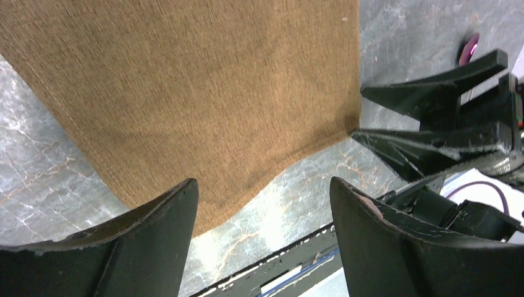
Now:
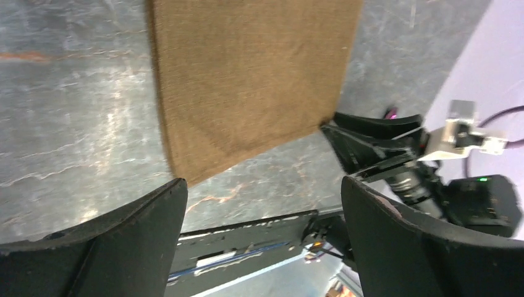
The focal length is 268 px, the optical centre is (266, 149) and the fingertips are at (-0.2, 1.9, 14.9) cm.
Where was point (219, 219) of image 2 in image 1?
[265, 249]
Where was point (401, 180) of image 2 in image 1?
[497, 163]
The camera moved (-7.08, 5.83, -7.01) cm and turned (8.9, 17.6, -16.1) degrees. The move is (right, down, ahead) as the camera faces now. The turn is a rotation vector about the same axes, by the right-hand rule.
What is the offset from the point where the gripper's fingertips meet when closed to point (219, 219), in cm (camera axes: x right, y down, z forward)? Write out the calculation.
Same point in image 1: (265, 249)
Lens distortion: small
Without the rotation = (265, 249) rotated by (-8.9, -17.6, 16.1) degrees = (138, 291)
Shift in x = 138 - 219 = -81 px
Pixels from centre = 138 - 266 = -128 px
Depth = (focal length * move right - pixels from centre * move ahead) / shift = (268 * (-7.08) - (-128) * (-7.01)) / (-81) = (-1897.44 - 897.28) / (-81) = -2794.72 / (-81) = 34.5 cm
Right of the camera = (x - centre x) * depth / focal length = (219 - 266) * 34.5 / 268 = -6.1 cm
Down from the camera = (y - centre y) * depth / focal length = (219 - 149) * 34.5 / 268 = 9.0 cm
From the fingertips = (right, down, depth) - fingertips = (-6.1, 9.0, 34.5) - (-0.2, 1.9, 14.9) = (-5.9, 7.1, 19.6) cm
Between the fingers? no
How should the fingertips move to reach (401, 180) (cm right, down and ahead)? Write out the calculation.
Same point in image 1: (497, 163)
Lens distortion: small
Without the rotation = (497, 163) rotated by (-8.9, -17.6, 16.1) degrees = (371, 243)
Shift in y = 243 - 180 = 63 px
Pixels from centre = 243 - 149 = 94 px
Depth = (focal length * move down - pixels from centre * move ahead) / shift = (268 * 5.83 - 94 * (-7.01)) / 63 = (1562.44 - (-658.94)) / 63 = 2221.38 / 63 = 35.3 cm
Right of the camera: about 18.1 cm
Down from the camera: about 4.2 cm
From the fingertips = (right, down, depth) - fingertips = (18.1, 4.2, 35.3) - (-0.2, 1.9, 14.9) = (18.3, 2.3, 20.4) cm
Between the fingers? no
